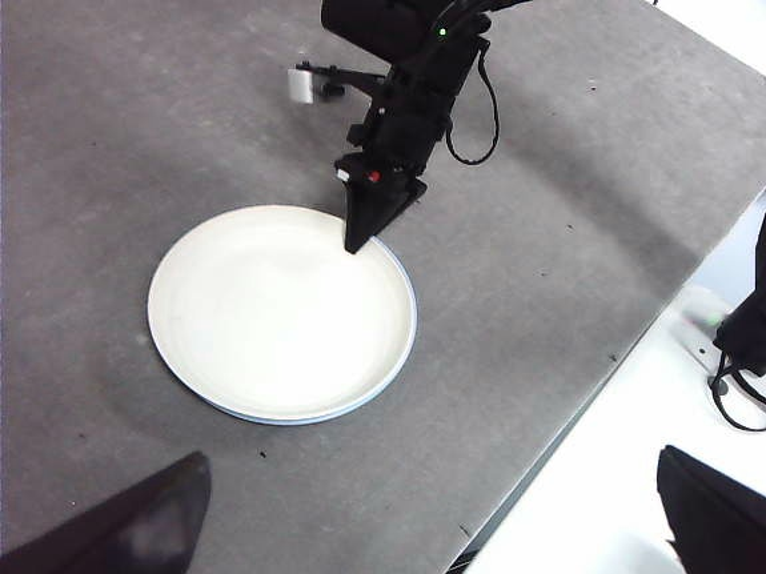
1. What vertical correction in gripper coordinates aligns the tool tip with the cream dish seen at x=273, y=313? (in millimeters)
down: 103
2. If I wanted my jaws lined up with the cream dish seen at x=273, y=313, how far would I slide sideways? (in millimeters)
left: 139
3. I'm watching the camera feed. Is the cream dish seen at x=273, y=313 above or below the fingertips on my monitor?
Above.
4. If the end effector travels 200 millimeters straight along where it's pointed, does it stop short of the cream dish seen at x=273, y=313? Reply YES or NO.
YES.
